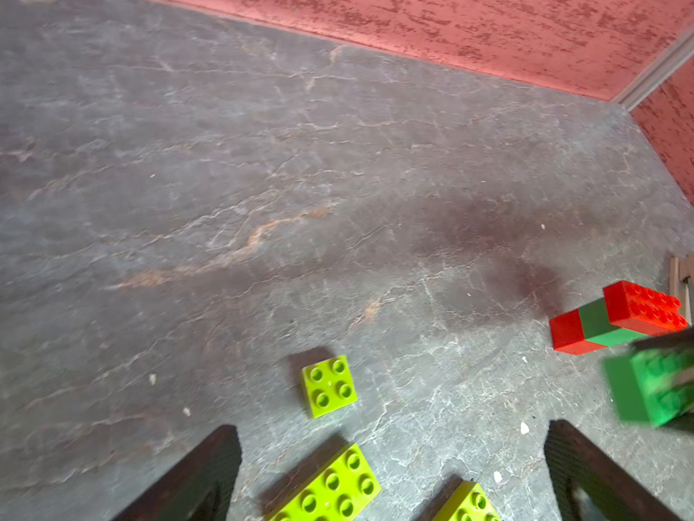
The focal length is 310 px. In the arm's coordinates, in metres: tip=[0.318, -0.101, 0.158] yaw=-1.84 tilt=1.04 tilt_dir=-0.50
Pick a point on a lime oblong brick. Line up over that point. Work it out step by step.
Lime oblong brick: at (324, 496)
Going straight down, the gripper lands at: (315, 448)
Offset right in the picture ≈ 0.005 m
Offset up in the picture ≈ -0.023 m
Picture right, in the arm's axes = (cos(yaw), sin(yaw)) = (cos(-1.84), sin(-1.84)) = (-0.266, -0.964)
Picture up, in the arm's axes = (-sin(yaw), cos(yaw)) = (0.964, -0.266)
Move = offset right × picture right + offset up × picture up = 0.005 × (-0.266, -0.964) + (-0.023) × (0.964, -0.266) = (-0.024, 0.001) m
Goal = tip + move = (0.318, -0.101) + (-0.024, 0.001) = (0.294, -0.100) m
Distance to move = √((-0.024)² + 0.001²) = 0.024 m
Already lined up (within 0.02 m)? 0.024 ≥ 0.02, so no
